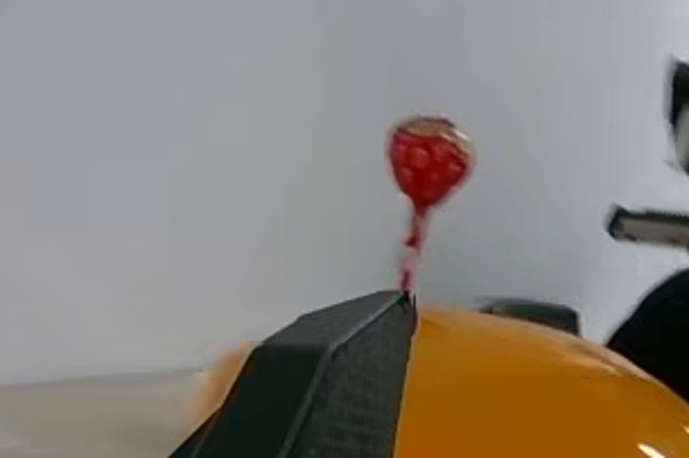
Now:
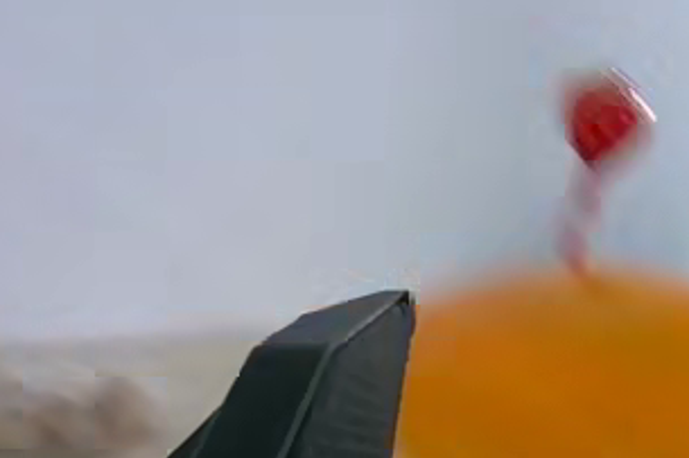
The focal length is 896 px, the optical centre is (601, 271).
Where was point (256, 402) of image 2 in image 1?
on the gripper
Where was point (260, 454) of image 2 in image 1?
on the gripper
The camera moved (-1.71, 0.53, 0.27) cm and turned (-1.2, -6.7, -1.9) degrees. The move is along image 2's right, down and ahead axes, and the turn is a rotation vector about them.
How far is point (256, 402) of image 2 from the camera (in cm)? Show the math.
In image 1: it moves with the camera, so can't triangulate
Depth by eye ≈ 7.0 cm
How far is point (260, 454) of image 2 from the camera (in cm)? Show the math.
In image 1: it moves with the camera, so can't triangulate
Depth by eye ≈ 6.5 cm
